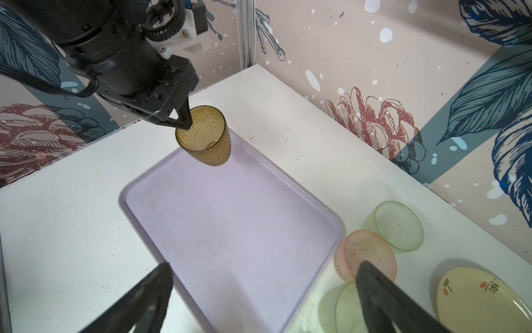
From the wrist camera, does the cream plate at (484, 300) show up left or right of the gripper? Right.
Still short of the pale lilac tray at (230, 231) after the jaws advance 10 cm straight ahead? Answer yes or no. Yes.
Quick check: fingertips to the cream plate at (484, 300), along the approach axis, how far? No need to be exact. About 11 cm.
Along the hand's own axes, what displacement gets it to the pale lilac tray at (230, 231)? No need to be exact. Left: 6 cm / down: 18 cm / forward: 20 cm.
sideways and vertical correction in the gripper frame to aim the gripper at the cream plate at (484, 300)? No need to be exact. Right: 36 cm / down: 24 cm.
